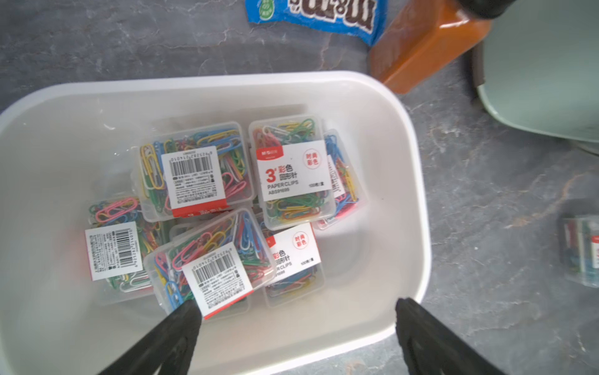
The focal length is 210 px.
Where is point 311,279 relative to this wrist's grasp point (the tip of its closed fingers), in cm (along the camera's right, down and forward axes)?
(1.2, 1.8, 7.5)

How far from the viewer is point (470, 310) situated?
0.223 m

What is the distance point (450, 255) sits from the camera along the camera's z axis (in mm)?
221

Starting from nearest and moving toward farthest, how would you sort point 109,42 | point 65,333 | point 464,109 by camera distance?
point 65,333
point 109,42
point 464,109

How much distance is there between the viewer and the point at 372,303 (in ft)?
0.506

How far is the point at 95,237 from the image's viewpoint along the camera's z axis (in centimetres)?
14.1

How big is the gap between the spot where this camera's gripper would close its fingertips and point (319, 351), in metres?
0.053

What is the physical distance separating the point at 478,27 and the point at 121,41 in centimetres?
26.1

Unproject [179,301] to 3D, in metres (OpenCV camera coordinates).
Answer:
(-0.072, 0.063, 0.127)

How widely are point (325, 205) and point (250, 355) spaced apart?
10.1cm

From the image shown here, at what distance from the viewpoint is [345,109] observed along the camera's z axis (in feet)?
0.522

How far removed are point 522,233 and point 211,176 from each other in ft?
1.090

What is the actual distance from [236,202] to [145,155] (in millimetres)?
62

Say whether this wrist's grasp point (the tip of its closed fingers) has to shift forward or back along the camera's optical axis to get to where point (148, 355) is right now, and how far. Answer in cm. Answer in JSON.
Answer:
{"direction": "back", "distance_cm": 3.2}

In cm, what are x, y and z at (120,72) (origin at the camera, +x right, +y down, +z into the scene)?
(-14.5, -9.0, 17.2)

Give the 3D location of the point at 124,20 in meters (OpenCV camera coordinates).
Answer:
(-0.143, -0.132, 0.173)

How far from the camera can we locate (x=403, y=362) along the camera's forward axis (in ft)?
0.681

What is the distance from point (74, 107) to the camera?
0.372 ft

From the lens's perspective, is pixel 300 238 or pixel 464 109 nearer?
pixel 300 238

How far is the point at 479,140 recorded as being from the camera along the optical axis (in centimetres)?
23.2

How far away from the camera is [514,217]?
0.777 feet

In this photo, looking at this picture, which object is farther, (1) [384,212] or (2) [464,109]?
(2) [464,109]

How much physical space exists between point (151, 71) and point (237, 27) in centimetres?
8.2

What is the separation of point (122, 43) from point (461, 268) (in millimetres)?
376

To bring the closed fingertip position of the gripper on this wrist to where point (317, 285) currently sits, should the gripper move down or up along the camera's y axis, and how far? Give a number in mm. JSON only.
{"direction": "down", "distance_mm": 23}

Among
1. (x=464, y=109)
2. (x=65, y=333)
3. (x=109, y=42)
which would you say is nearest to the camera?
(x=65, y=333)

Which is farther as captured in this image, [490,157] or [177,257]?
[490,157]
